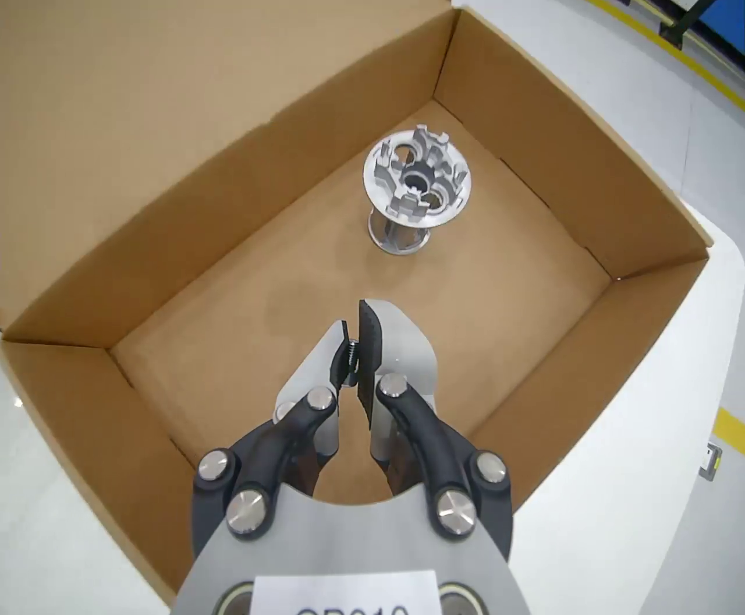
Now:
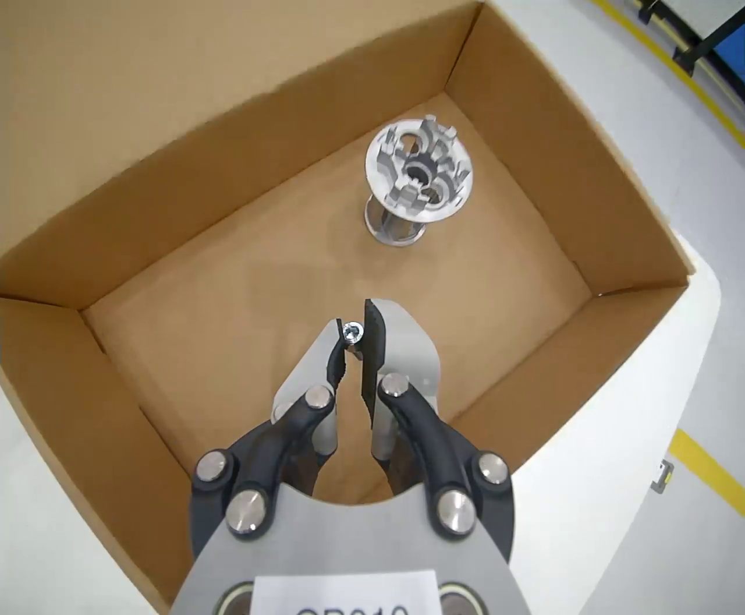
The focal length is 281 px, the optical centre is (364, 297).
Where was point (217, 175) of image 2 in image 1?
[224, 207]
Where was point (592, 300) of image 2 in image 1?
[612, 285]
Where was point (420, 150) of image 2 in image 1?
[415, 159]
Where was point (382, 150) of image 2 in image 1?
[378, 164]
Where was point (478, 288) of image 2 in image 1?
[490, 287]
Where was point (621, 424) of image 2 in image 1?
[659, 413]
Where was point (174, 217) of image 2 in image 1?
[188, 251]
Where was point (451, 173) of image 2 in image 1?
[449, 177]
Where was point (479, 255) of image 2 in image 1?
[487, 254]
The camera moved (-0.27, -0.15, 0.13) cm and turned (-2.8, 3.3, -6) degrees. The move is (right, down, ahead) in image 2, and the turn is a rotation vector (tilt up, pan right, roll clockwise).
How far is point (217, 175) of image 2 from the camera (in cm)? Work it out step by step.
In image 1: (224, 207)
Lens distortion: small
Without the rotation = (224, 207) rotated by (2.8, -3.3, 6) degrees = (212, 173)
Shift in x = 212 − 217 = -5 px, too small to triangulate
Depth ≈ 14.9 cm
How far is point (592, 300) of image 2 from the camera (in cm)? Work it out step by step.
In image 1: (612, 285)
Lens distortion: too large to triangulate
Depth ≈ 20.0 cm
